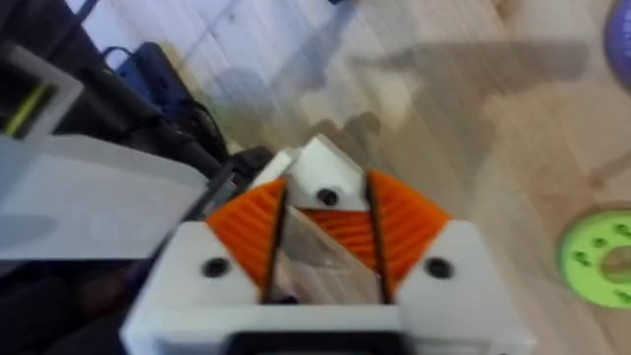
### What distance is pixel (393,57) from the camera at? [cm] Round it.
Around 33 cm.

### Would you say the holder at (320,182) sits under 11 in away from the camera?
Yes.

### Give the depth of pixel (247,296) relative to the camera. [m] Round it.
Close to 0.11 m.

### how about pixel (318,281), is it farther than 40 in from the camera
No.

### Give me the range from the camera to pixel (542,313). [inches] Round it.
Roughly 14 in from the viewpoint.

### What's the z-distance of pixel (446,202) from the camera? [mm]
351 mm.

